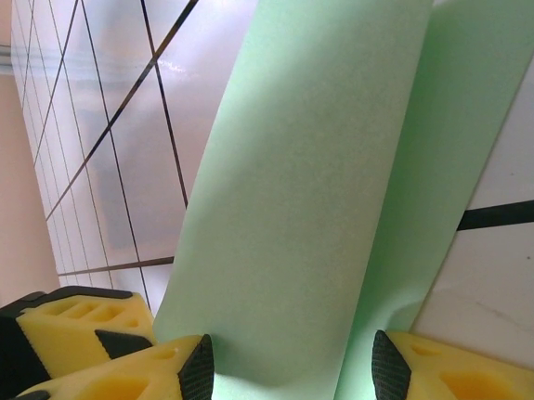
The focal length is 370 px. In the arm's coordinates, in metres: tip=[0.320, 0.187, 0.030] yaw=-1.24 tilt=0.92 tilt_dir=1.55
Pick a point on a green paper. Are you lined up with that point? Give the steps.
Green paper: at (483, 34)
Going straight down, the gripper lands at: (293, 352)
Offset right in the image ≈ 0.033 m
Offset up in the image ≈ 0.071 m
Image right, in the arm's axes = (cos(yaw), sin(yaw)) = (cos(-1.24), sin(-1.24)) = (0.325, -0.946)
Image up, in the arm's axes = (-sin(yaw), cos(yaw)) = (0.946, 0.325)
Move = offset right × image right + offset up × image up = 0.033 × (0.325, -0.946) + 0.071 × (0.946, 0.325) = (0.078, -0.008) m
New position = tip + move = (0.320, 0.187) + (0.078, -0.008) = (0.398, 0.179) m
Distance to move = √(0.078² + (-0.008)²) = 0.078 m
Lined up (within 0.02 m)? 0.078 ≥ 0.02, so no
